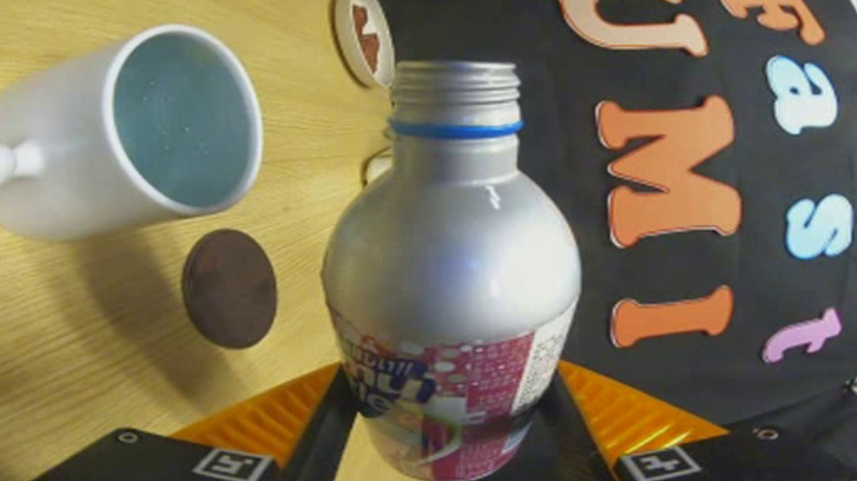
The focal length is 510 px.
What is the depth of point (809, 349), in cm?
76.2
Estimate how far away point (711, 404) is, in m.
0.792
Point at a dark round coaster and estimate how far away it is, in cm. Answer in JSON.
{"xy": [230, 286], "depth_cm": 29.4}
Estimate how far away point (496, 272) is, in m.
0.097
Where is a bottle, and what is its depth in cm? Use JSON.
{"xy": [452, 267], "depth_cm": 9.5}
